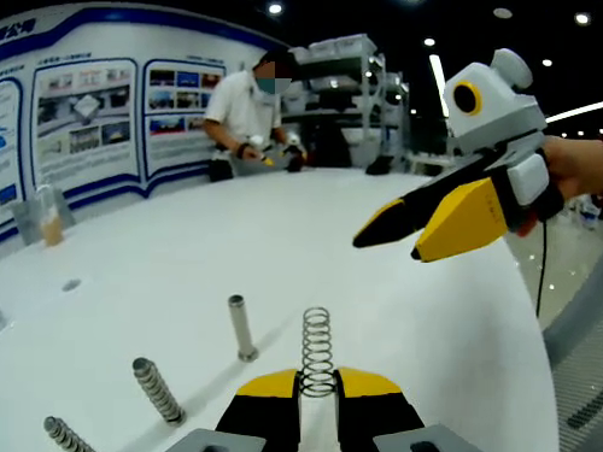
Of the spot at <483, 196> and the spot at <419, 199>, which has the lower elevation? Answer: the spot at <419, 199>
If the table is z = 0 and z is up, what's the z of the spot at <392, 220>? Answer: around 10.7 centimeters
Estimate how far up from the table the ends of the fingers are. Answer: around 6.0 centimeters
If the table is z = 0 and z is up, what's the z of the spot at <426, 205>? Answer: around 11.9 centimeters
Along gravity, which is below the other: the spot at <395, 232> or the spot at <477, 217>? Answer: the spot at <395, 232>
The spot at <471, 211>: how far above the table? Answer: around 13.8 centimeters
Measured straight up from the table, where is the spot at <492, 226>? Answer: around 13.2 centimeters
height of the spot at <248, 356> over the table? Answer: around 0.0 centimeters
